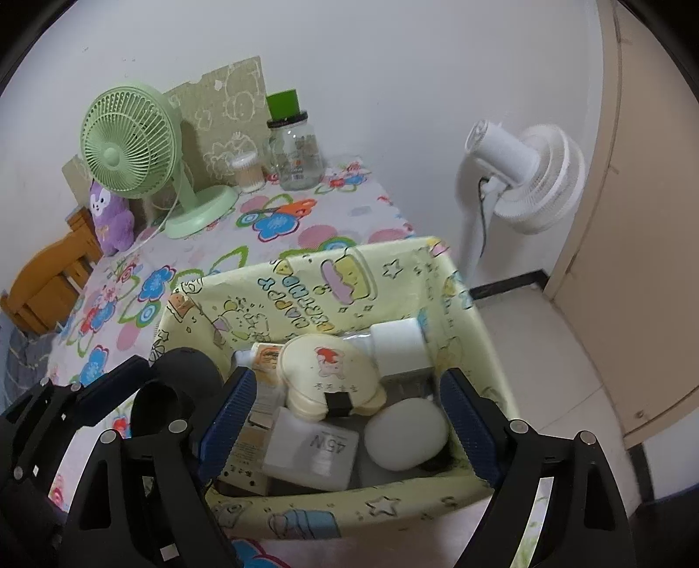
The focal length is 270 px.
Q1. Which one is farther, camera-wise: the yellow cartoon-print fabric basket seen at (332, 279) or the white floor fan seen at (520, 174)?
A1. The white floor fan is the more distant one.

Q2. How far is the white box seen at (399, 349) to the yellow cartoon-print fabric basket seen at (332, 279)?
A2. Just about 7.0 cm.

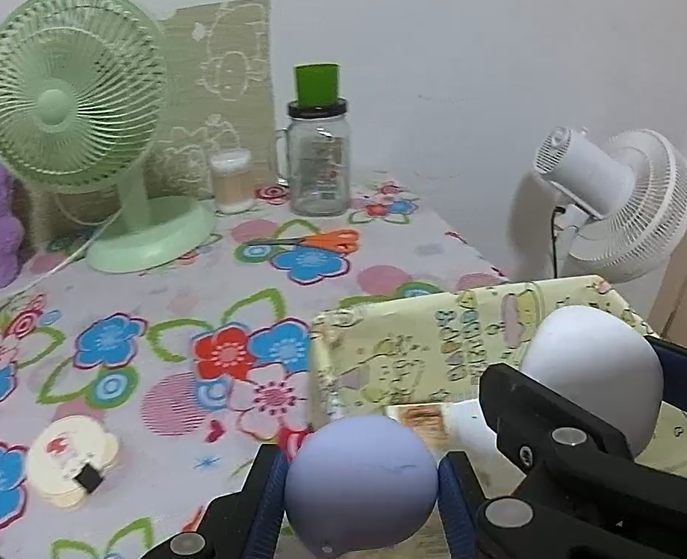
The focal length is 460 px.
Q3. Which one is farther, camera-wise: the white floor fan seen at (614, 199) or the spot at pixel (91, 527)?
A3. The white floor fan seen at (614, 199) is the more distant one.

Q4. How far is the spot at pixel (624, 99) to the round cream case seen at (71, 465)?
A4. Just about 104.9 cm.

